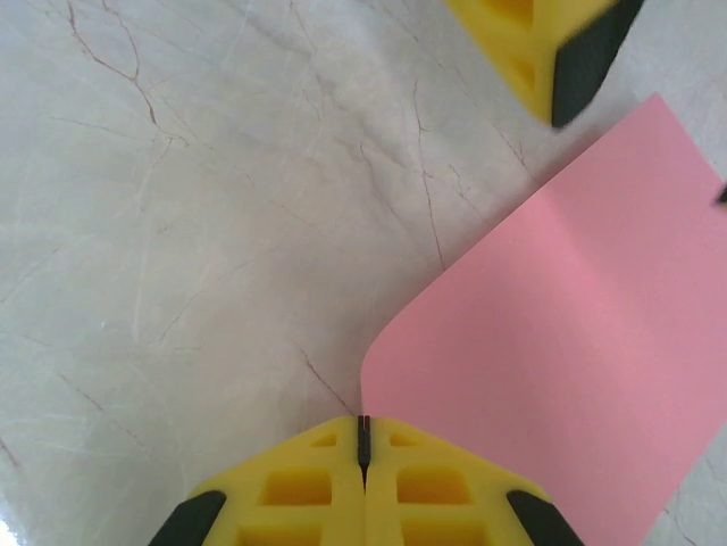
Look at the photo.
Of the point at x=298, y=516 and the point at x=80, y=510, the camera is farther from the point at x=80, y=510.
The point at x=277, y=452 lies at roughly 7.5 centimetres from the camera.
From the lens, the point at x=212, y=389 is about 10.6 centimetres away.
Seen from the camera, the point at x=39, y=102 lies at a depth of 10.1 centimetres.
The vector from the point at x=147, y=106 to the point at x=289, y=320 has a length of 6.4 centimetres.
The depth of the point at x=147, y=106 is 11.0 centimetres.
